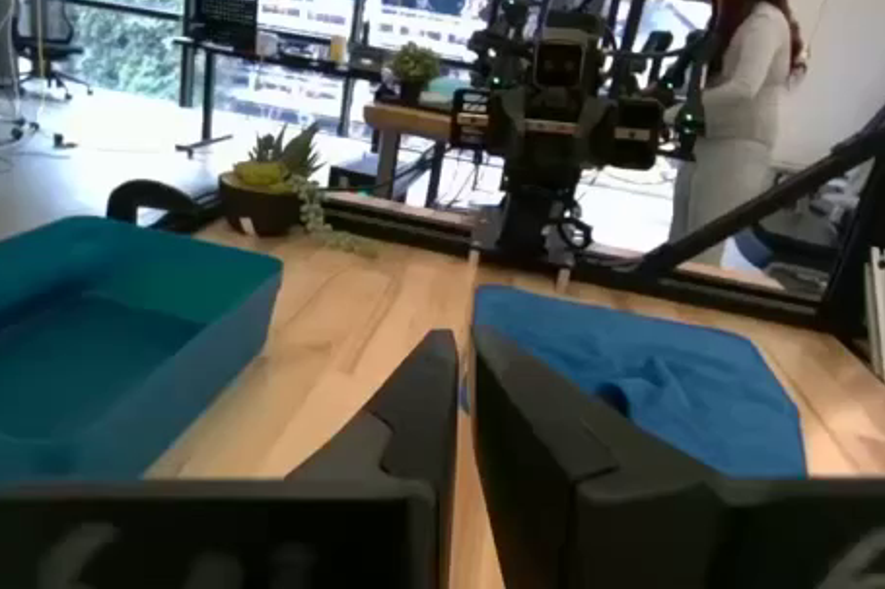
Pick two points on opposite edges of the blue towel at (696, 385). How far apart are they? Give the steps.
True span ≈ 28.6 cm
Opposite edges: (519, 289), (803, 444)
Apparent span = sqrt((803 - 519)^2 + (444 - 289)^2) = 324 px
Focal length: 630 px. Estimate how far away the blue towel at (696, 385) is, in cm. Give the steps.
Depth = focal length * true span / apparent span = 630 * 28.6 / 324 = 55.6 cm
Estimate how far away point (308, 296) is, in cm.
59.3
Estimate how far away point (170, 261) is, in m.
0.523
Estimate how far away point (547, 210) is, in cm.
72.7
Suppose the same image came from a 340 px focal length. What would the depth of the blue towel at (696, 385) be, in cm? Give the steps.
Depth = focal length * true span / apparent span = 340 * 28.6 / 324 = 30.0 cm
